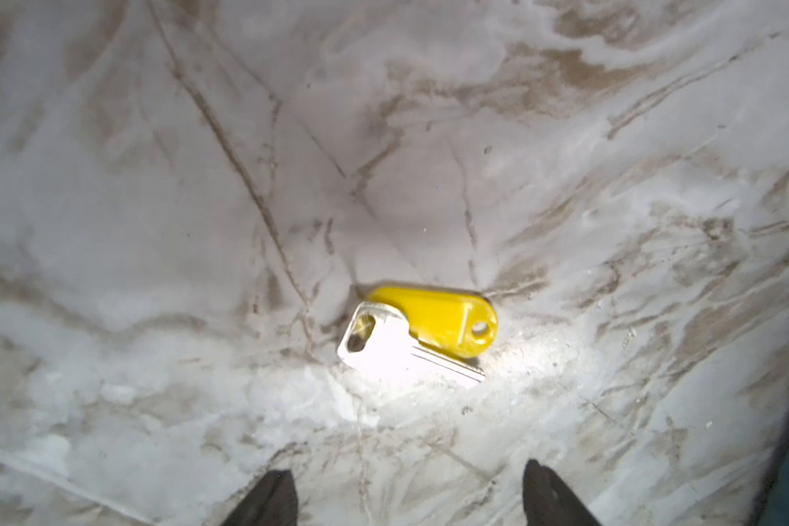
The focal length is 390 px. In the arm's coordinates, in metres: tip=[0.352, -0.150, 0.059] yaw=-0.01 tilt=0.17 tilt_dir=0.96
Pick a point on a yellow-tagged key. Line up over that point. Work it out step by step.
Yellow-tagged key: pixel (432, 323)
Going straight down, the gripper lands at: (399, 373)
Offset right in the image: about 0.012 m
Offset up in the image: about 0.020 m
Image right, in the arm's axes = (cos(yaw), sin(yaw)) = (cos(-0.01), sin(-0.01)) = (1.000, -0.010)
Image up, in the arm's axes = (-sin(yaw), cos(yaw)) = (0.010, 1.000)
Move = offset right * image right + offset up * image up = 0.012 * (1.000, -0.010) + 0.020 * (0.010, 1.000) = (0.012, 0.020) m
Target = tip + move = (0.352, -0.150) + (0.012, 0.020) = (0.364, -0.130) m
Length of the move = sqrt(0.012^2 + 0.020^2) = 0.023 m
Lined up before the move (within 0.02 m)? 0.023 >= 0.02, so no
